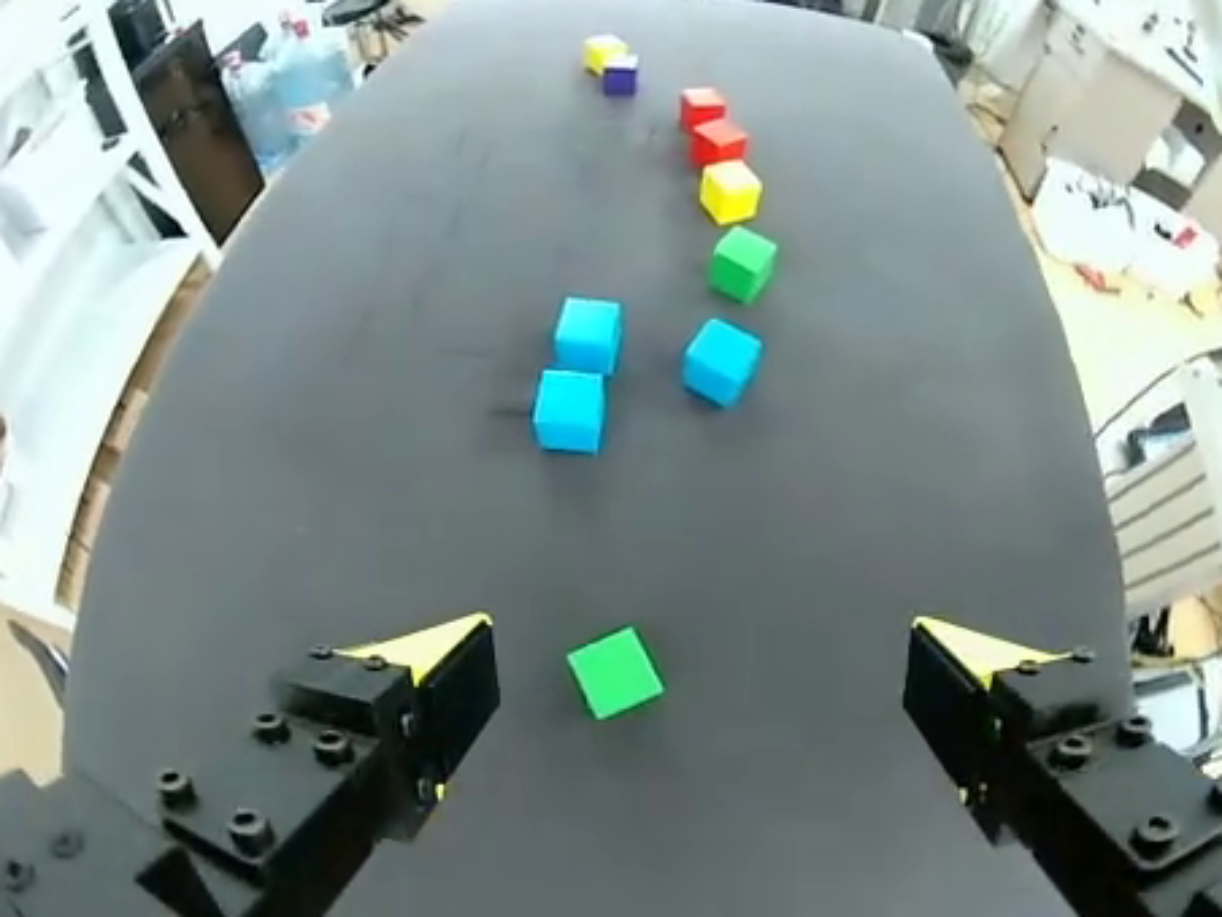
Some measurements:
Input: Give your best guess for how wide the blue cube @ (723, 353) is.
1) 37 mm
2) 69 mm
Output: 1
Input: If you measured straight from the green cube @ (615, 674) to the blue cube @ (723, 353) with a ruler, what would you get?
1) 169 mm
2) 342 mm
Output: 1
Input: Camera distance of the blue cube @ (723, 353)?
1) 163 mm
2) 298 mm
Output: 2
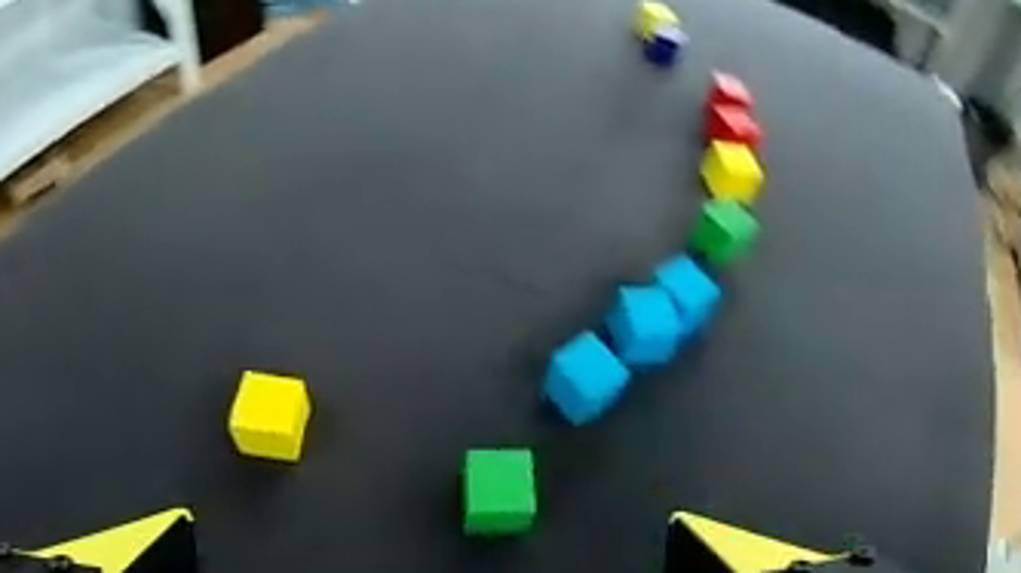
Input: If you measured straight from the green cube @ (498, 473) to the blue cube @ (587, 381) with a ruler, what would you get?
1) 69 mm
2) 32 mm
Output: 1
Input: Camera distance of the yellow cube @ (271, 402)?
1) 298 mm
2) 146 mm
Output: 1
